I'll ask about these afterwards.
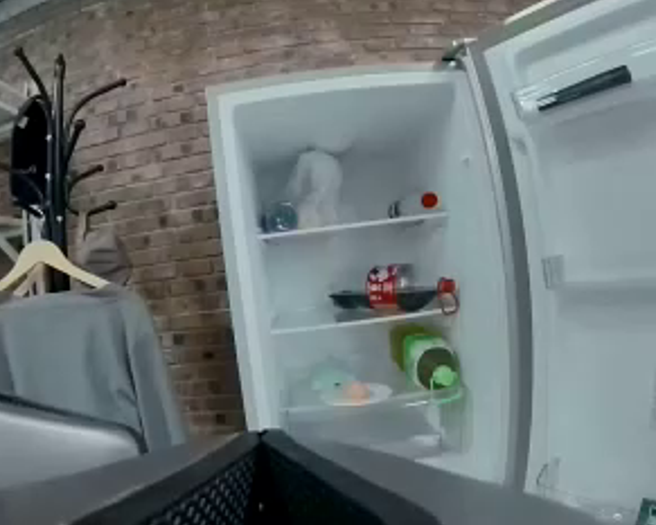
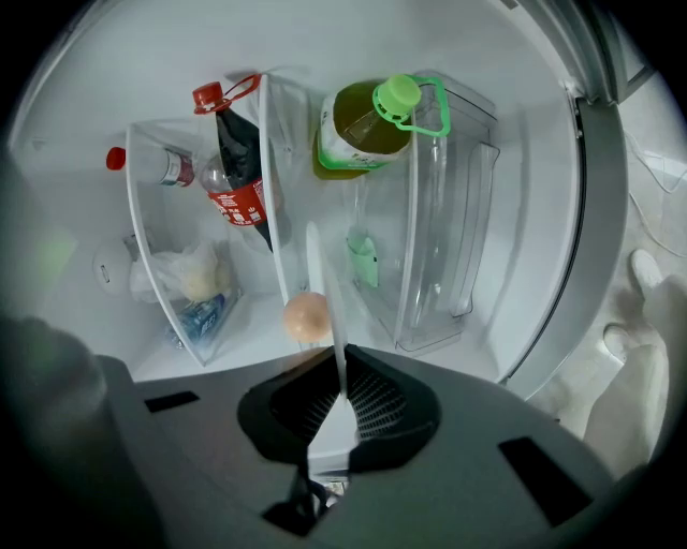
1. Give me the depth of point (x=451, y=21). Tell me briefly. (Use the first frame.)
Point (x=451, y=21) is at a depth of 120.7 centimeters.
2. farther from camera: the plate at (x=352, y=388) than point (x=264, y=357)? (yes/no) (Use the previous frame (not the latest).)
yes
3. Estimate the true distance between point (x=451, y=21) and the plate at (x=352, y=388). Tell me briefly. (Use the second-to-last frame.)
Going straight from point (x=451, y=21) to the plate at (x=352, y=388) covers 140.0 centimeters.
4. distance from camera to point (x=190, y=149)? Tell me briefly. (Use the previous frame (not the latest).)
Point (x=190, y=149) sits 109.6 centimeters from the camera.
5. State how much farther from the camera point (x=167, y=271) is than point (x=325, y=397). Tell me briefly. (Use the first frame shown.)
The extra depth of point (x=167, y=271) over point (x=325, y=397) is 36.3 centimeters.
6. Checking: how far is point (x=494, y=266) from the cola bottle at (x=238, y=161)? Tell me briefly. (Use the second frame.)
As the crow flies, point (x=494, y=266) to the cola bottle at (x=238, y=161) is 38.6 centimeters.
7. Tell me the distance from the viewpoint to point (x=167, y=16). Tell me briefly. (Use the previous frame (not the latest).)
Looking through the camera, point (x=167, y=16) is about 109.6 centimeters away.
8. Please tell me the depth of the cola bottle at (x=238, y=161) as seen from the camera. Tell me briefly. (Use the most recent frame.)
Measured from the camera, the cola bottle at (x=238, y=161) is 14.5 centimeters away.
